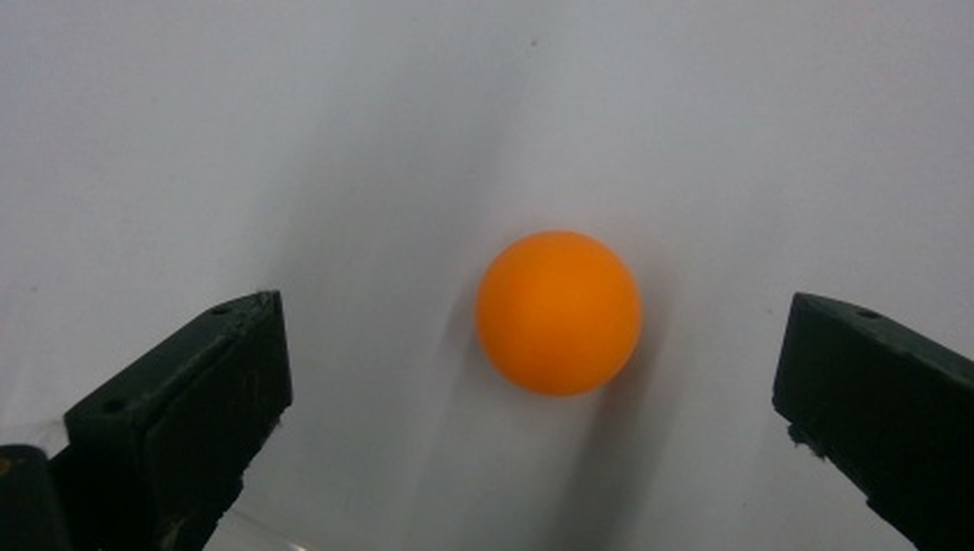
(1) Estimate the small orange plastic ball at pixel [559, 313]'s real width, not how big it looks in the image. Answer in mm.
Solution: 38
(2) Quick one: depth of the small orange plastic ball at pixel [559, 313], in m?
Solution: 0.106
